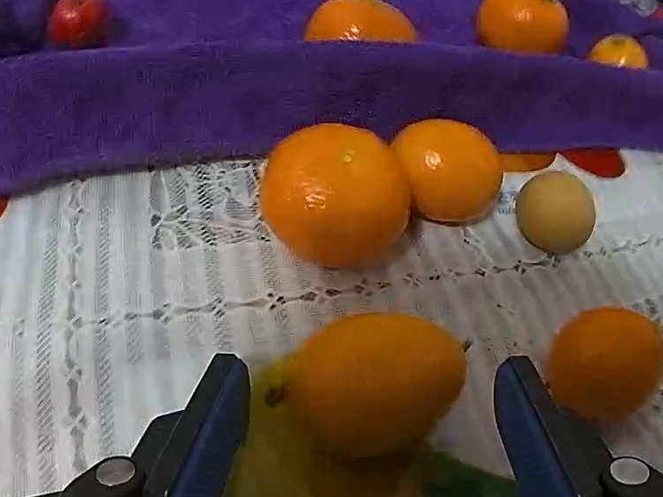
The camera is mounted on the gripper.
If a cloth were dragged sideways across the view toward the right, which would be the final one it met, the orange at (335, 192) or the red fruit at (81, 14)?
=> the orange
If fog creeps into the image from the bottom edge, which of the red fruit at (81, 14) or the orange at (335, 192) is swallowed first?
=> the orange
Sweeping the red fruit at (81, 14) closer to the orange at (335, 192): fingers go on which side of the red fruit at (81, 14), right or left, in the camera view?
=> left
